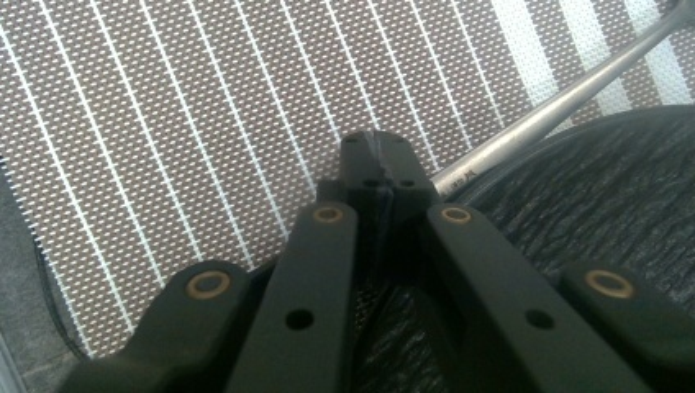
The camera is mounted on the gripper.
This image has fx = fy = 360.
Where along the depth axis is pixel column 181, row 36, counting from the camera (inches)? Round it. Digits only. 4
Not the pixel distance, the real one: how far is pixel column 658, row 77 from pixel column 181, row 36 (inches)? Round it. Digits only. 6
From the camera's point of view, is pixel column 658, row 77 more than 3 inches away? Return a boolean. true
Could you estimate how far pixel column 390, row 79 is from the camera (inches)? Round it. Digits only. 4
